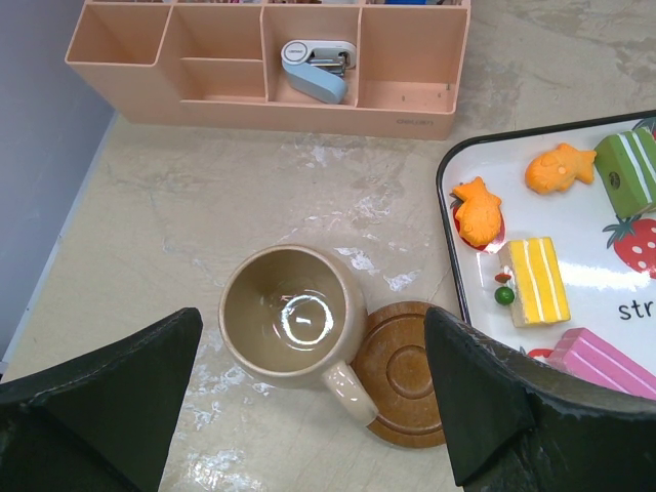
Measured left/right from the fingertips, the green block sits 241 millimetres to the right.
The lateral move that lines the hand up with the tan mug is 25 millimetres to the left.
Among the tray seen at (602, 287) and the pink slice, the end effector's fingertips are closer to the pink slice.
